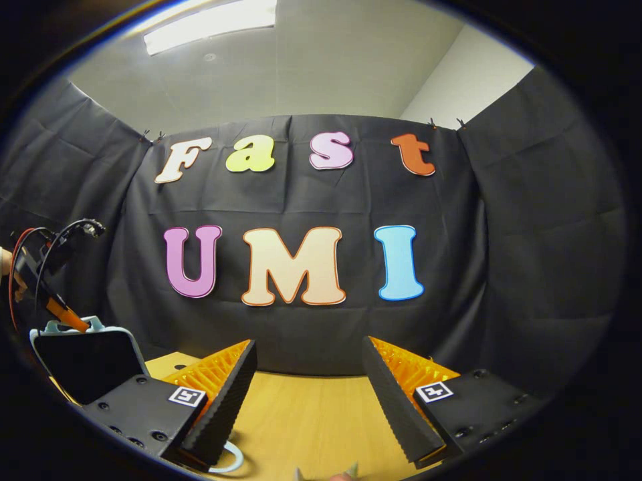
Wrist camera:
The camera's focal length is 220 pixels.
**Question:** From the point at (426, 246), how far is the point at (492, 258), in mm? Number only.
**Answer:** 373

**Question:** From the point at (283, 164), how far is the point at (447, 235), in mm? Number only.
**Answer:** 778

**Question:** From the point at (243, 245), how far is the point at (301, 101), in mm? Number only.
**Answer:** 2092

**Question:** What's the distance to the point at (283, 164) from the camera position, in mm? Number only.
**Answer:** 858

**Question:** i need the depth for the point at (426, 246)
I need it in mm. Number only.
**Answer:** 770

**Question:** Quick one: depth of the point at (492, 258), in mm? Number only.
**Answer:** 736

